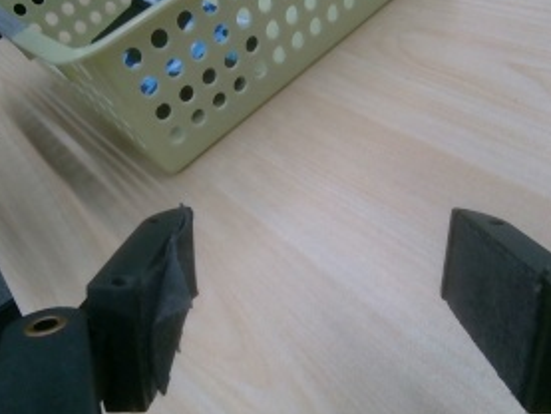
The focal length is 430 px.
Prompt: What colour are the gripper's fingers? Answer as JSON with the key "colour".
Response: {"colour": "black"}

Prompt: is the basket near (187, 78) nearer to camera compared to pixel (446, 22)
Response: yes

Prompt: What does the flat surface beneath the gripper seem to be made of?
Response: It seems to be made of wood or a wood-grain laminate.

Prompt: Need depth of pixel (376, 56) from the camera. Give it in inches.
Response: 10.1

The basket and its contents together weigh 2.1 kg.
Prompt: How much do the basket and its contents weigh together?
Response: Together they weigh 2.1 kg.

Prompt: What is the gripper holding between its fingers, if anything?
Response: Nothing

